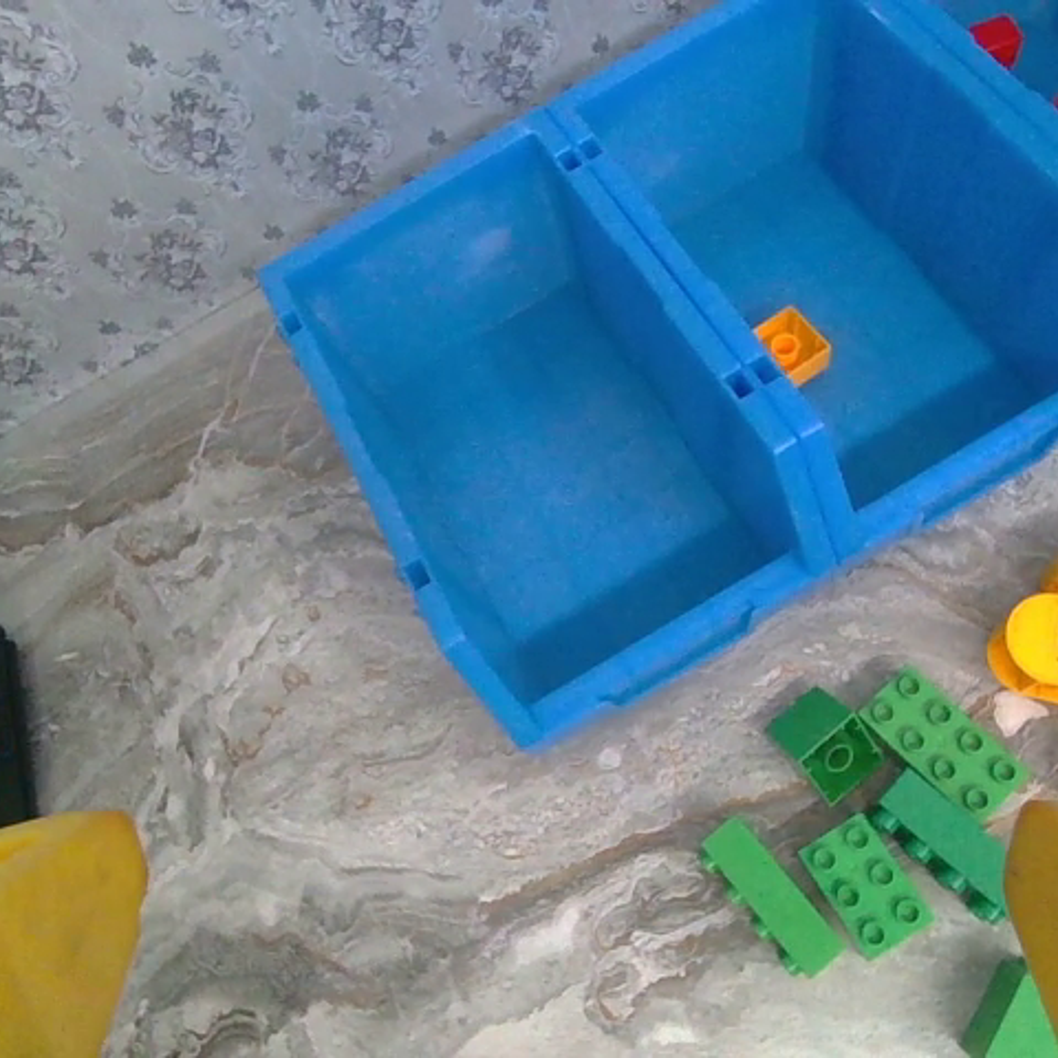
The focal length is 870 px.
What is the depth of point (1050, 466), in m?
0.41
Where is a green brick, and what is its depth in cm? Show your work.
Location: (911, 715)
Edge pixels: (920, 773), (967, 717)
Span in the image = sqrt((967 - 920)^2 + (773 - 717)^2) = 73 px
Actual span ≈ 3.1 cm
Distance = focal length * actual span / span in the image = 870 * 3.1 / 73 = 36.9 cm
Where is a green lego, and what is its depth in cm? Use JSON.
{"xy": [790, 920], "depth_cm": 33.7}
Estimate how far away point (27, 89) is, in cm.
39.9
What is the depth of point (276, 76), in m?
0.45
